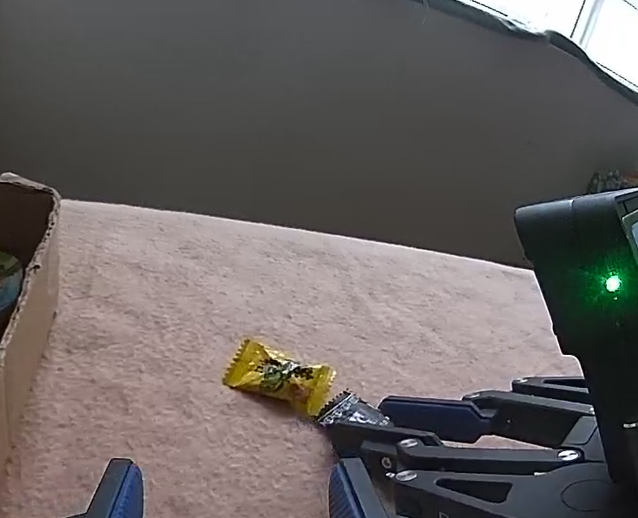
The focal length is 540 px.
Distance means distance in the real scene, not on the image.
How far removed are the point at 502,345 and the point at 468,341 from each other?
2.9cm

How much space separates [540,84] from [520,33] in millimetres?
102

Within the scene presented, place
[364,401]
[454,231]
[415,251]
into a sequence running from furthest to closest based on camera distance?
[454,231] > [415,251] > [364,401]

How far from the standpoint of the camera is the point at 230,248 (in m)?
0.331

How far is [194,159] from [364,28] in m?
0.315

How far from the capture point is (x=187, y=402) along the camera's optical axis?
0.736 feet

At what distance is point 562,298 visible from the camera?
0.126m

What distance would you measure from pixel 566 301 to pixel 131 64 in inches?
27.02

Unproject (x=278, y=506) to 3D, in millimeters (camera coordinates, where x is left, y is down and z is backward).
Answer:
(14, 97, -195)

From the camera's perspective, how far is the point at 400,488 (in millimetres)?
154

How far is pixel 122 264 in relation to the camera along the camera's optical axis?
286mm

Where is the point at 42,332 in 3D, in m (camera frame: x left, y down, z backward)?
(0.118, 0.030, -0.205)

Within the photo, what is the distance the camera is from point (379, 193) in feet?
2.888

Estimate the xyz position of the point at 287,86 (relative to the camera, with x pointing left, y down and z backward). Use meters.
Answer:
(0.039, -0.249, -0.742)

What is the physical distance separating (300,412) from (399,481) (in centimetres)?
9.2

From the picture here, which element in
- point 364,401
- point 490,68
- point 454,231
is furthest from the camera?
point 454,231

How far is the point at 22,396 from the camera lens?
0.178 meters

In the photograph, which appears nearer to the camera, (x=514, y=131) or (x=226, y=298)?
(x=226, y=298)

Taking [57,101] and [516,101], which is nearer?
[57,101]

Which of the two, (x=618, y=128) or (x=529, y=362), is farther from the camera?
(x=618, y=128)

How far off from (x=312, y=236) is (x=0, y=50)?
55.6cm

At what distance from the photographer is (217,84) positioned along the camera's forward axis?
716 mm

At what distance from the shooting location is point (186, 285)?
0.290 meters
